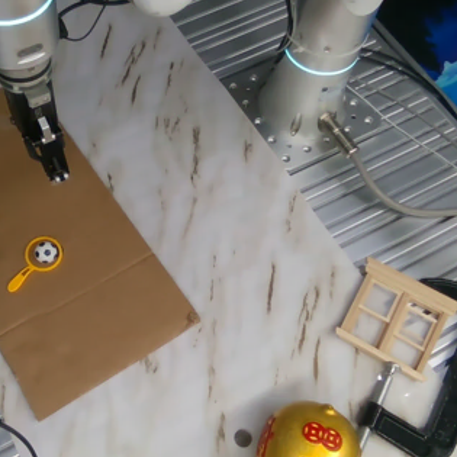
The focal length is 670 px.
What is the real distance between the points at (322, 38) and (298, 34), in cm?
4.5
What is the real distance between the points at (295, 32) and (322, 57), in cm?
5.8
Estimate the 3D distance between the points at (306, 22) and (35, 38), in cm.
48.1
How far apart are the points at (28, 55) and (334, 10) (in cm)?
48.1
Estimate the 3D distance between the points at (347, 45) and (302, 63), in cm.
7.8
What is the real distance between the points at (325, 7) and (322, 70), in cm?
12.1
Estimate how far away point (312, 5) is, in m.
0.986
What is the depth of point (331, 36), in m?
1.005
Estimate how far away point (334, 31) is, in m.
0.994
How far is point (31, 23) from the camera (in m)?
0.694
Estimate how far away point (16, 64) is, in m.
0.733
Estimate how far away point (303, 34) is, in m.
1.030
